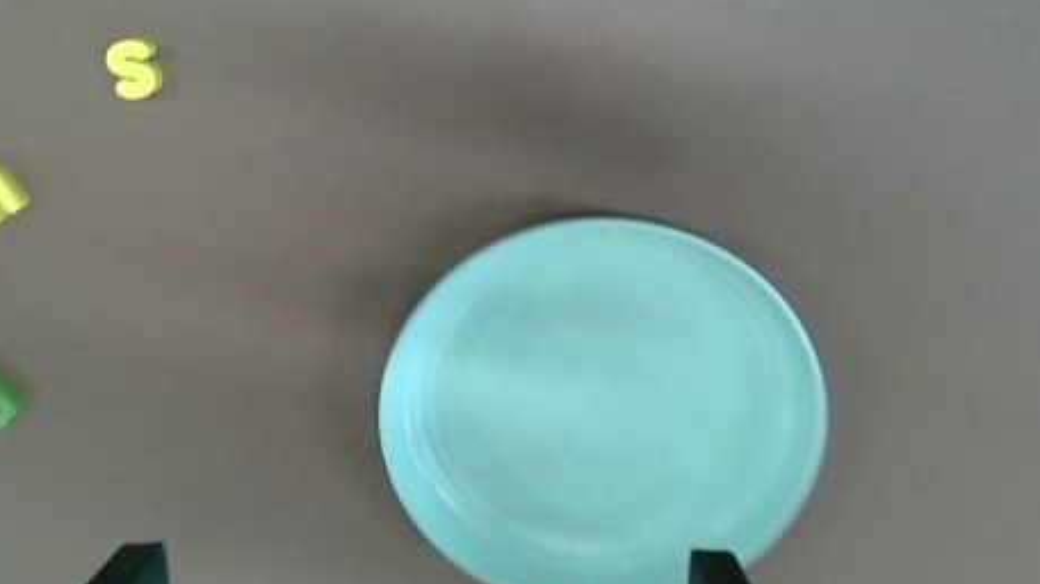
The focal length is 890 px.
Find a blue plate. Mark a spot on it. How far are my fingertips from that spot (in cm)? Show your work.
Where the fingertips would meet: at (438, 571), depth ≈ 16.4 cm
Blue plate: at (605, 393), depth ≈ 41.5 cm
Ahead = object depth − fingertip depth = 41.5 − 16.4 = 25.1 cm
Right of the fingertips ≈ 6.2 cm
Down from the fingertips ≈ 0.8 cm
Distance = √(ahead² + right² + down²) = √(25.1² + 6.2² + 0.8²) = 25.9 cm
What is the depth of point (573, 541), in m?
0.436
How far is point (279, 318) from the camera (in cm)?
42.0
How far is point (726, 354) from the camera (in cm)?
40.5
